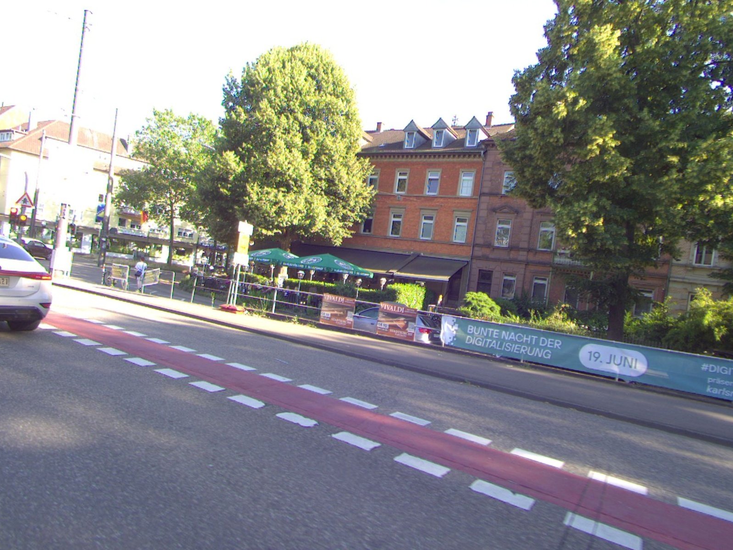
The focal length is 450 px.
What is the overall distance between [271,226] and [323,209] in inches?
167

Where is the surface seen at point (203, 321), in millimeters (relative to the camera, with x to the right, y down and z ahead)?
(-4475, 1244, 12604)

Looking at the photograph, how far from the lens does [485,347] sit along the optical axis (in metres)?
10.9

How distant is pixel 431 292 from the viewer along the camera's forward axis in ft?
106

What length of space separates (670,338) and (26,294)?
24.3 m

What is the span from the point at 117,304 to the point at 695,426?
14672 mm

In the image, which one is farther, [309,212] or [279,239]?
[279,239]

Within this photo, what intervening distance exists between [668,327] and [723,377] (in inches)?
629

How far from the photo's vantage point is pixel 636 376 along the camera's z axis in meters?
9.12

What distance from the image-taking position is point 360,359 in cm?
962

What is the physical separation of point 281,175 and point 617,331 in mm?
21714

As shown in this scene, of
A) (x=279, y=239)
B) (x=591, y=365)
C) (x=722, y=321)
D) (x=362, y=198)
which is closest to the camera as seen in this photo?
(x=591, y=365)

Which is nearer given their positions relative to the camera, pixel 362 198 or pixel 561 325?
pixel 561 325

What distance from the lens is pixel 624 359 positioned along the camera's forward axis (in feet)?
30.5

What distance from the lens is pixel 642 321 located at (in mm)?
27132

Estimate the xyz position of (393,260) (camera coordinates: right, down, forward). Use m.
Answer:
(2.17, -1.10, 35.54)

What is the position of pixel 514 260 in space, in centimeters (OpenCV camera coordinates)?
(1049, -101, 3170)

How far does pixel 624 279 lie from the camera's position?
1673 cm

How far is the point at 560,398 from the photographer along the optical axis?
7.61m

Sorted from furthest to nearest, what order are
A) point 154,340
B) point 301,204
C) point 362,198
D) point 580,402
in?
point 362,198
point 301,204
point 154,340
point 580,402

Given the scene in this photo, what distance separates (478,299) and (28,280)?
76.9 feet

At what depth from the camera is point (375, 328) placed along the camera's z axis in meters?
14.7

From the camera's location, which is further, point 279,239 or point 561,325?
point 279,239
